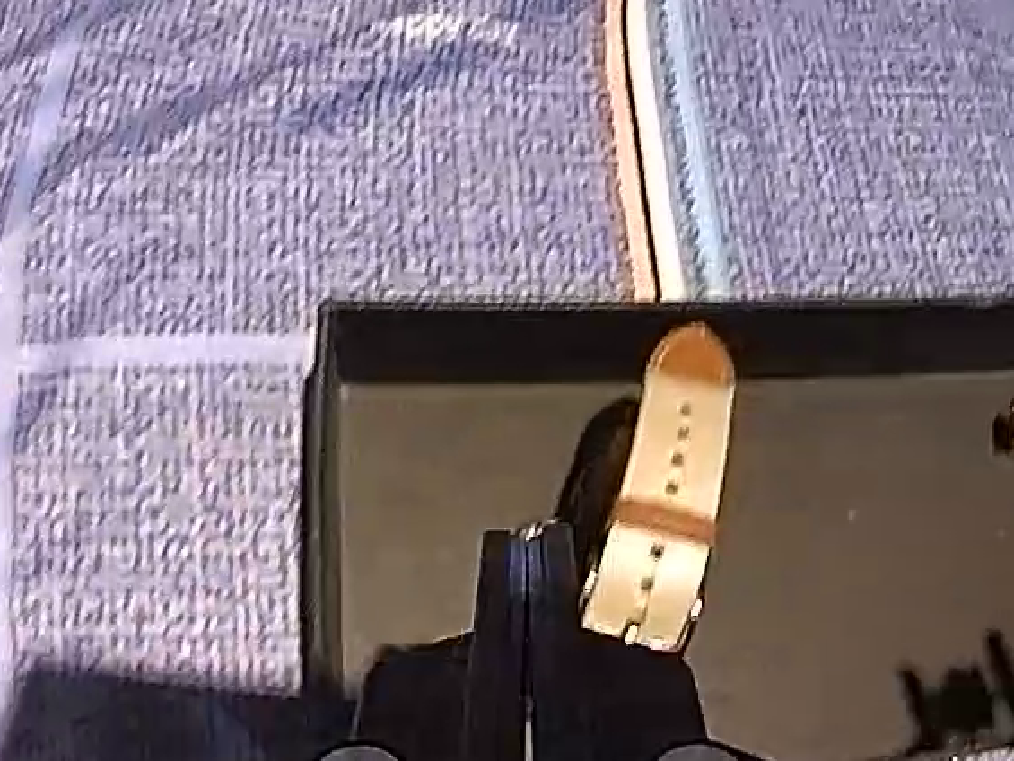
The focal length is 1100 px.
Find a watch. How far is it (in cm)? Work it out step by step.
Pixel: (666, 481)
Edges: (619, 471), (722, 501)
Apparent size = √((722 − 619)² + (501 − 471)²) = 107 px
Real size ≈ 1.8 cm
Depth = focal length × real size / apparent size = 1100 × 1.8 / 107 = 18.5 cm
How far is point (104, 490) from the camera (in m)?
0.213
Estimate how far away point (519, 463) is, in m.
0.233
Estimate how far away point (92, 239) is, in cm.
23.7
